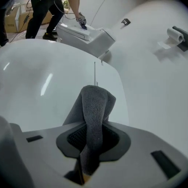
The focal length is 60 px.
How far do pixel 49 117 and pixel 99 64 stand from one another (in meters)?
0.278

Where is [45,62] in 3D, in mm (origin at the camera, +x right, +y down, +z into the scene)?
(-140, -92, 117)

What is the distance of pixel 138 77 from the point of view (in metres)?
0.319

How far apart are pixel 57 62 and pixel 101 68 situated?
180 mm

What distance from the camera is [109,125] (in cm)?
7.9

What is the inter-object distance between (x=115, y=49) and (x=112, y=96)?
0.911 metres

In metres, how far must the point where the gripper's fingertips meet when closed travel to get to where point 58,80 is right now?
0.122

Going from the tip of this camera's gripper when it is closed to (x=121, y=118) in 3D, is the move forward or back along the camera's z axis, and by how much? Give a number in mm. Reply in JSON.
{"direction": "forward", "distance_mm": 96}

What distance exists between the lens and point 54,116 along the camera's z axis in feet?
0.319

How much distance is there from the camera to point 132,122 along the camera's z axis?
27.8 cm

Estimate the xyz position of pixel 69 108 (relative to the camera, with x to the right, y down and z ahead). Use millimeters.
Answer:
(-55, 34, 120)

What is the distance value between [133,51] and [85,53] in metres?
0.496

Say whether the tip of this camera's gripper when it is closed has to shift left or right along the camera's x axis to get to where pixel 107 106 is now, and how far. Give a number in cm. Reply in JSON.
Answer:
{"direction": "right", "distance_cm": 3.6}

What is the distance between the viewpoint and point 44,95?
0.325 feet

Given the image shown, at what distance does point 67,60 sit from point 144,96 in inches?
16.61

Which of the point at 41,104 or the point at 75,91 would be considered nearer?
the point at 41,104

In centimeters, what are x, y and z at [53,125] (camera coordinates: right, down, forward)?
(-8.3, 6.4, 9.0)

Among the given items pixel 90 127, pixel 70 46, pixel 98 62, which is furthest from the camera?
pixel 98 62

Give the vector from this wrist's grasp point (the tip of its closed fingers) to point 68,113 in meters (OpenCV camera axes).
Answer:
(-0.049, -0.009, 0.008)

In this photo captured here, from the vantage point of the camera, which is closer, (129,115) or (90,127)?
(90,127)

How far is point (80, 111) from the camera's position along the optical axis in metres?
0.101

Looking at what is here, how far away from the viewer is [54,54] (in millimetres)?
140

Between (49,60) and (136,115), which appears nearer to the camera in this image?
(49,60)

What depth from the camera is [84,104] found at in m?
0.098

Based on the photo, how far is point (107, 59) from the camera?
30.37 inches

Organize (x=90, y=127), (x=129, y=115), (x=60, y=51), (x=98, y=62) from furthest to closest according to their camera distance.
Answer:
(x=129, y=115) → (x=98, y=62) → (x=60, y=51) → (x=90, y=127)

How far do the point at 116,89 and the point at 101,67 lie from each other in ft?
0.419
